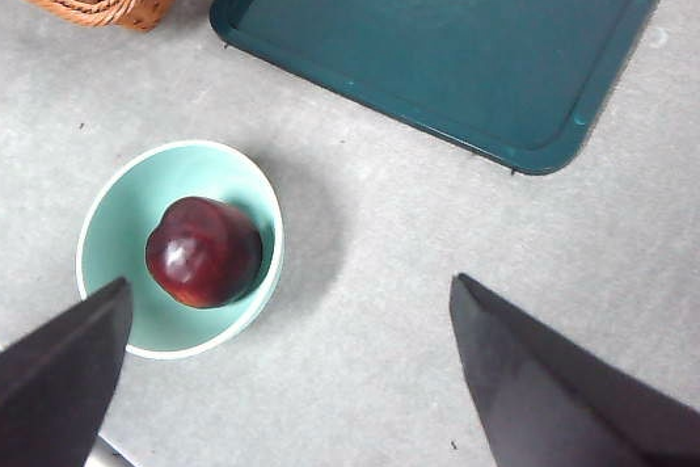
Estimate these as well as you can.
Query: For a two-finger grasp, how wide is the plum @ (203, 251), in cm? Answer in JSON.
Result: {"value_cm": 6.2}
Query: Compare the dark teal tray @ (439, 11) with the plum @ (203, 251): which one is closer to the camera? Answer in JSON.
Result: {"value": "plum"}
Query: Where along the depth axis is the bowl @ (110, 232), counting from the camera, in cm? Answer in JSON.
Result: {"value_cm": 34.3}
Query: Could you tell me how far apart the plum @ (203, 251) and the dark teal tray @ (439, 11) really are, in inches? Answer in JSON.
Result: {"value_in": 8.6}
